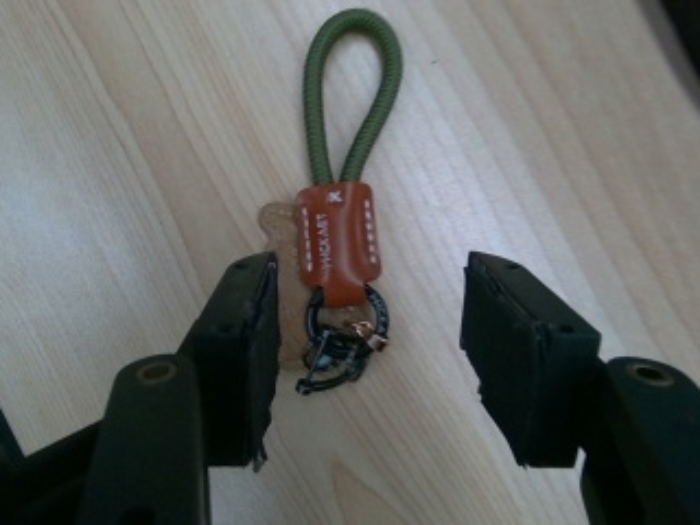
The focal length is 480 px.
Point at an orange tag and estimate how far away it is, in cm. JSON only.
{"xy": [337, 239], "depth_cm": 15.3}
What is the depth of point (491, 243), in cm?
16.9
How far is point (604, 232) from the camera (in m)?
0.167
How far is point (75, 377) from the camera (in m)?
0.173
